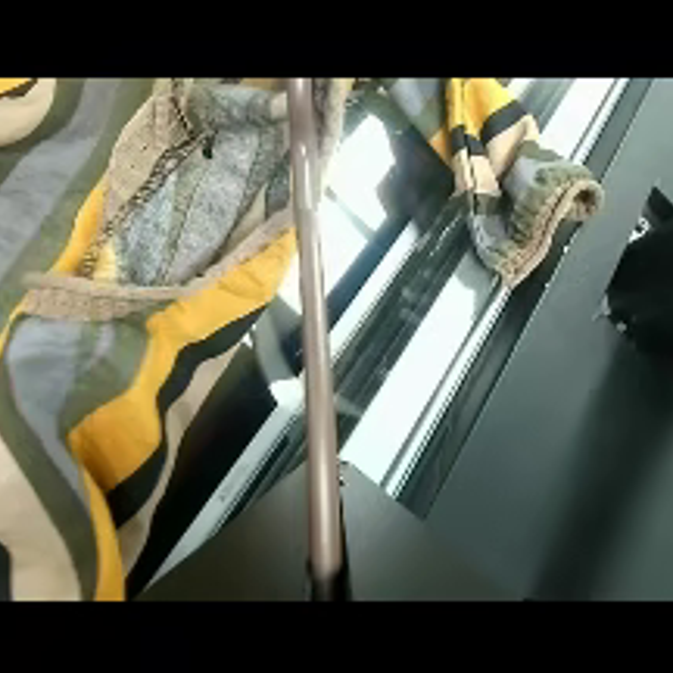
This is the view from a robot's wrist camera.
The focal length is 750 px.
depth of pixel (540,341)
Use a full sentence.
Along the camera's viewing axis, pixel (540,341) is 18 inches out.
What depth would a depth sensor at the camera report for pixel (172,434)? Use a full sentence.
In this image, the depth of pixel (172,434) is roughly 13 inches.
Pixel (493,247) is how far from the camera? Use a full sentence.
The photo places pixel (493,247) at a depth of 19 inches.
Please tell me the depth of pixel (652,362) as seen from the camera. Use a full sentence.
Pixel (652,362) sits 20 inches from the camera.
